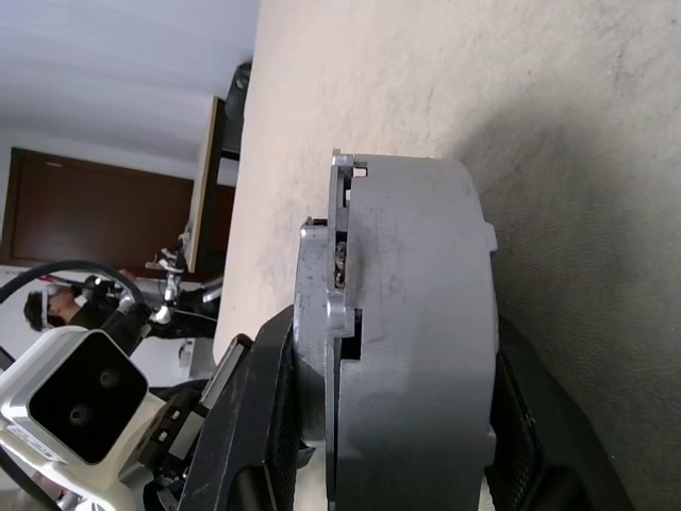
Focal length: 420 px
1. Judging from the image, how far is pixel (479, 473) from the motor housing at pixel (415, 318)?
The distance separating pixel (479, 473) and the motor housing at pixel (415, 318) is roughly 0.026 m.
2. From this vantage point, how far off is the motor housing at pixel (415, 318)?
The photo places the motor housing at pixel (415, 318) at a depth of 0.066 m.
3. What's the distance from my viewpoint to pixel (521, 400)?
Seen from the camera, pixel (521, 400) lies at a depth of 0.065 m.
